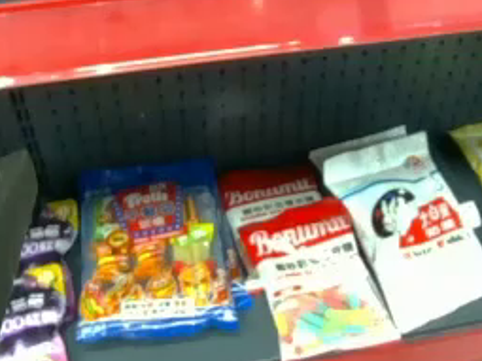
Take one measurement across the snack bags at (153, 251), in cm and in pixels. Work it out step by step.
Physical size ≈ 16.3 cm
Edge pixels: (82, 254), (231, 248)
Size in pixels = √((231 − 82)² + (254 − 248)²) = 149 px
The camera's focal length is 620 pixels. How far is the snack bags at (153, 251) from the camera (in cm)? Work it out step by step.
Distance from the camera = focal length × physical size / size in pixels = 620 × 16.3 / 149 = 67.8 cm
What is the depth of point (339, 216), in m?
0.69
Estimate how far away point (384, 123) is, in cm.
81.2
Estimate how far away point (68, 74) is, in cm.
31.5
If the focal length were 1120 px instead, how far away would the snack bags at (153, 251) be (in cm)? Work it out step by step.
Distance from the camera = focal length × physical size / size in pixels = 1120 × 16.3 / 149 = 122.5 cm
